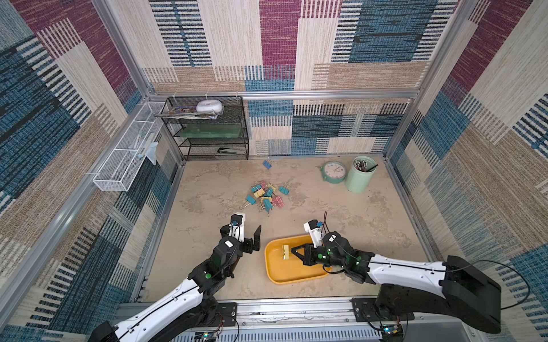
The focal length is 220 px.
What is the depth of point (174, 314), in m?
0.508
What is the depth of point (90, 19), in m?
0.673
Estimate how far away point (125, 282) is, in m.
0.811
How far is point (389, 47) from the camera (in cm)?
82.8
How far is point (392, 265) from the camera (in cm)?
55.3
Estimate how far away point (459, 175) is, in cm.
78.5
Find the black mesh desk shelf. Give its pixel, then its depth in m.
(212, 128), 1.091 m
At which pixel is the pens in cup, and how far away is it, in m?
(362, 166), 0.951 m
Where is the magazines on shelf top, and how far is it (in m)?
(187, 111), 0.933 m
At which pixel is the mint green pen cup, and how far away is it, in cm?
(358, 178), 99.0 cm
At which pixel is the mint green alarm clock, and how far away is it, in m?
(332, 172), 1.125 m
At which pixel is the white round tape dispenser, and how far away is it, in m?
(206, 106), 0.913 m
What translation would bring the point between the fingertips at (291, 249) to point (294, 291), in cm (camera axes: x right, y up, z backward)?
1.3, -15.8, -0.6
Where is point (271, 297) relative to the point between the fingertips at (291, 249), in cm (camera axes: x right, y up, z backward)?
-7.5, -17.2, 0.3
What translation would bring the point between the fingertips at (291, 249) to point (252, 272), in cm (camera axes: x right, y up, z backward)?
-15.0, -10.7, -5.0
